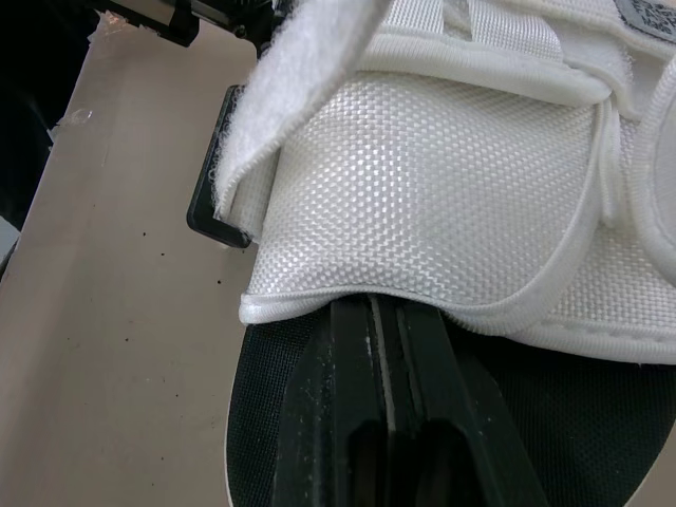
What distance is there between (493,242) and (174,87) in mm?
158

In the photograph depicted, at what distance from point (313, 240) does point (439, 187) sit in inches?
0.93

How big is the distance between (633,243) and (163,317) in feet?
0.400

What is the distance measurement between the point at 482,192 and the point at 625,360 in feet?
0.162

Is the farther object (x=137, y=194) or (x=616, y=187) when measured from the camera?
(x=137, y=194)

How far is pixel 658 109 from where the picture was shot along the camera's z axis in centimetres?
8.0

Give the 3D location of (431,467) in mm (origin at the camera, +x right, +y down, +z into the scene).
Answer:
(13, 30, 58)

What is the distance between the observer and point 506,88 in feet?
0.249

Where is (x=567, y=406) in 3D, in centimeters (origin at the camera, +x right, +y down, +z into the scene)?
(4.9, 3.2, 8.7)

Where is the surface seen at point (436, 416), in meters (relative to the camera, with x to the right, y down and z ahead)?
(0.013, 0.022, 0.056)

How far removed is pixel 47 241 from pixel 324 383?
13.6 cm

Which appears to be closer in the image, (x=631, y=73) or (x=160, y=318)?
(x=631, y=73)

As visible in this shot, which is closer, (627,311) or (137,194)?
(627,311)

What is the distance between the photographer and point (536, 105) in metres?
0.076

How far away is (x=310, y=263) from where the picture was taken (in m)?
0.073

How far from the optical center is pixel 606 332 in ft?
0.254

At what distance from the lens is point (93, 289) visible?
0.135 metres

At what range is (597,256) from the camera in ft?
0.239

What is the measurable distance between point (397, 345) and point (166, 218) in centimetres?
11.0

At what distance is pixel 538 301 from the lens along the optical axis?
2.76 inches

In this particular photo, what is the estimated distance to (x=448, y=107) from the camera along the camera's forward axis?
0.245ft
